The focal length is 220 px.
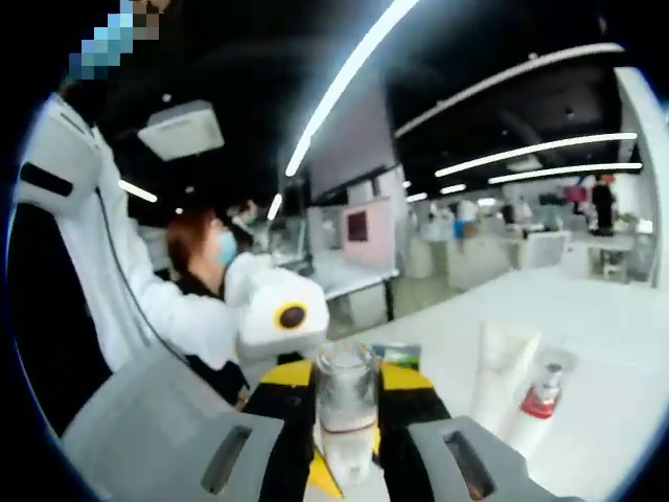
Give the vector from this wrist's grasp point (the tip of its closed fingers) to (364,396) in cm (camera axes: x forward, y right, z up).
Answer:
(-2.9, -0.3, -1.4)

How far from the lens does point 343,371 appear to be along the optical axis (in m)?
0.094

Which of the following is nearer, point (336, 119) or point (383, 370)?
point (383, 370)

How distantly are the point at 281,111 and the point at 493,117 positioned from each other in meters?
3.098

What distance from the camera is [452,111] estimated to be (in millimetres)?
2534

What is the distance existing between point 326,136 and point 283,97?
1.721m

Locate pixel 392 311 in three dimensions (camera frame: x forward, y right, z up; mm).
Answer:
(876, 181, -200)

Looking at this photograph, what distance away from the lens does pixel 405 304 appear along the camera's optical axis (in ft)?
8.520

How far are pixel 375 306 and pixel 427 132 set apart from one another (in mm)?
3187

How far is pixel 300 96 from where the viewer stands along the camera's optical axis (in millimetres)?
1881

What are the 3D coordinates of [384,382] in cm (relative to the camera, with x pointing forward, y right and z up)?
(8.9, 1.6, -5.4)

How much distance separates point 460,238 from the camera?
2658mm

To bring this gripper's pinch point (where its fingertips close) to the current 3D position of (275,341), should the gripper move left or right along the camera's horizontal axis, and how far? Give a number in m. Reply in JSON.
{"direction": "left", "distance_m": 0.068}

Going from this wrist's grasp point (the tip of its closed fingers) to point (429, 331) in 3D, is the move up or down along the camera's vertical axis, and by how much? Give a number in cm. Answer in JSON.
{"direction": "down", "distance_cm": 12.5}

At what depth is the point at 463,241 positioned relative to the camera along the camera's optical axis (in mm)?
2567

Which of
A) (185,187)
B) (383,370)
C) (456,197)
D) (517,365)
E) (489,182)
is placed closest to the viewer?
(383,370)

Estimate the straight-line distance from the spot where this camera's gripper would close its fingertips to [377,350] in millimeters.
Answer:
385

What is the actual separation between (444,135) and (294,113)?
2.650 metres

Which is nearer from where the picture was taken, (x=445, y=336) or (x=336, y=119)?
(x=445, y=336)

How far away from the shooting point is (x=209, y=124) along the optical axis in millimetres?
1692

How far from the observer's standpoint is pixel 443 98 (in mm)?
2141

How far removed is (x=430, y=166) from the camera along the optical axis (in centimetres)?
412.4

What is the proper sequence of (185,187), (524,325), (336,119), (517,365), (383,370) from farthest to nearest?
(185,187) → (336,119) → (524,325) → (517,365) → (383,370)

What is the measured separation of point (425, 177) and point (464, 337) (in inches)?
177.43

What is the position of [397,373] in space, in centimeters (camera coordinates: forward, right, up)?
(9.5, 2.4, -5.3)

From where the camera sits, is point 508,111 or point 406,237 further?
point 406,237

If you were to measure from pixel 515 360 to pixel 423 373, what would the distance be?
26.2cm
